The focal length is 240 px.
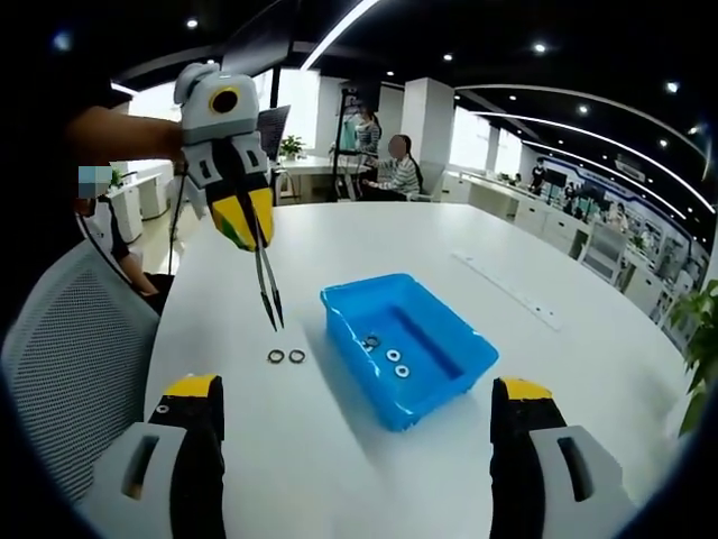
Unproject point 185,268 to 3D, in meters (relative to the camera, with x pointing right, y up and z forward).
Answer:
(-0.328, 0.012, 0.360)

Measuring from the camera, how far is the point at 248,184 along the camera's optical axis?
6.68 inches

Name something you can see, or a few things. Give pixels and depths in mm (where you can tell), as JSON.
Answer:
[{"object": "container", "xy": [387, 402], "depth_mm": 166}, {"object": "table washers", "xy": [276, 356], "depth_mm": 236}, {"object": "tweezers", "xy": [270, 288]}]

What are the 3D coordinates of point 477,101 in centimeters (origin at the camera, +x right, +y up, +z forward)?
(253.1, 374.5, 363.7)

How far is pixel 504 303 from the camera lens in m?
0.36

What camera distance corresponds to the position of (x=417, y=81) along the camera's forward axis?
317.8 cm

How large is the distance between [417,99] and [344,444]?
472.3 centimetres

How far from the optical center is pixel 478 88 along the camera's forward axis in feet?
10.07

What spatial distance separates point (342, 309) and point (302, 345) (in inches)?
2.55

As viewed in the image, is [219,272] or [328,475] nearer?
[328,475]

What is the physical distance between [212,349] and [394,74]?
4.94 meters

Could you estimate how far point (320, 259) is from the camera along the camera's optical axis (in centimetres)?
43.5

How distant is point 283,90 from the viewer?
3.06 metres

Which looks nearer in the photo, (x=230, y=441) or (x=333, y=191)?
(x=230, y=441)

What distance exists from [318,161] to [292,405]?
2892 mm

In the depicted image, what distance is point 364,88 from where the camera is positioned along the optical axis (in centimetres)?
145.1

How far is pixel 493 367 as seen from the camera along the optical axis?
241mm
